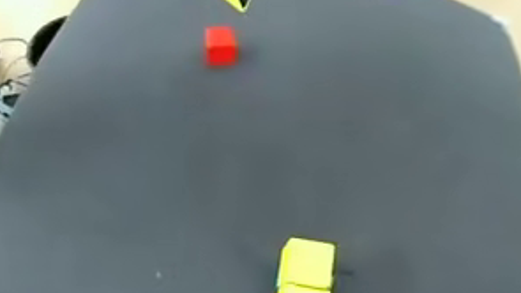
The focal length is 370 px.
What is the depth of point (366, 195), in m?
0.366
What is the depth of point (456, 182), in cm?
38.9
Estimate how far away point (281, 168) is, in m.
0.363
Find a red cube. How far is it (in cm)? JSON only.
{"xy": [221, 48], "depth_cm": 38.0}
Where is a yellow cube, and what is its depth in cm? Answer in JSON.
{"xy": [304, 260], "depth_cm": 24.2}
